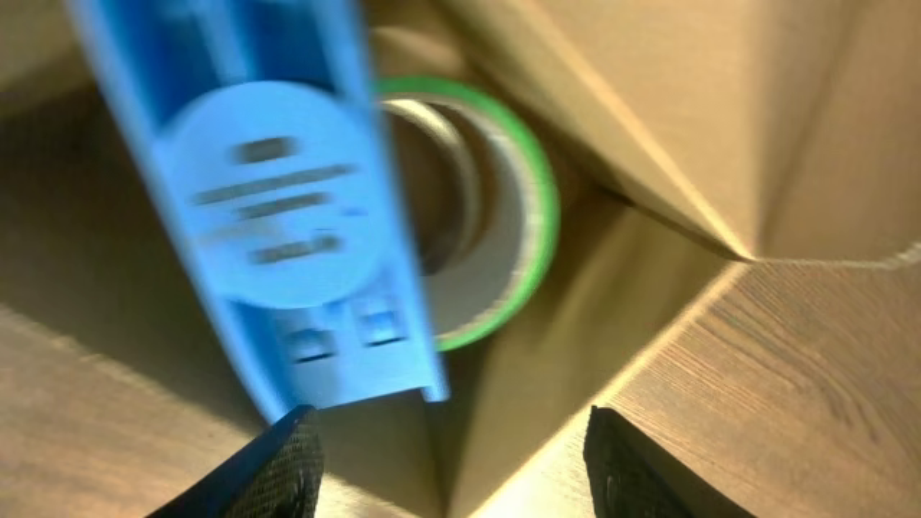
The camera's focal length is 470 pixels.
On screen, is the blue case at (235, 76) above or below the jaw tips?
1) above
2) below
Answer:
1
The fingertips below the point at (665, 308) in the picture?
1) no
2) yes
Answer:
2
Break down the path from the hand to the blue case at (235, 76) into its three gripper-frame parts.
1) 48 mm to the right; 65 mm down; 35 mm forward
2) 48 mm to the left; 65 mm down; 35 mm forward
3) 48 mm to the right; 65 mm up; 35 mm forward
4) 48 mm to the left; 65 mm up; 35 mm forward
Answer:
4
